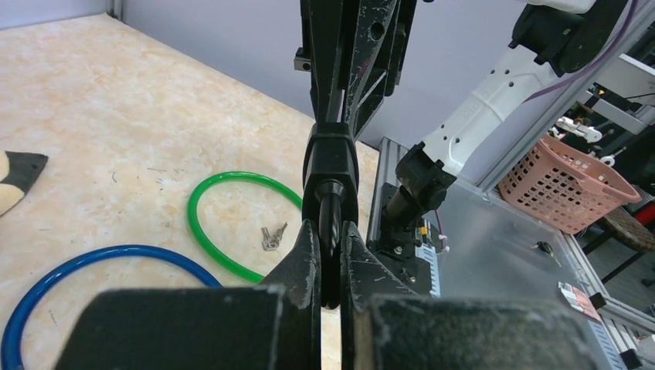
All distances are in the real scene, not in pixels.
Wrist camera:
Checking: how far is the spot at pixel (619, 165) from the spot at pixel (582, 139)? Don't use digits.
Answer: Twenty centimetres.
Compare the spot at pixel (619, 165) with the spot at pixel (242, 49): which one is closer to the camera?
Answer: The spot at pixel (242, 49).
What's the camera depth reading for the spot at pixel (582, 139)? Don't use digits.
Answer: One hundred twenty centimetres.
Find the distance between the spot at pixel (473, 214) and the camera. Don't use digits.
Answer: Seventy-seven centimetres.
Next: the spot at pixel (494, 210) or the spot at pixel (622, 334), which is closer to the camera?
Answer: The spot at pixel (622, 334).
Between the spot at pixel (499, 24) and the spot at pixel (242, 49), how far is it? Don't use digits.
Answer: Fifty-seven centimetres.
How far does the camera sit from the spot at pixel (499, 24)? Don't use digits.
Answer: Sixty-eight centimetres.
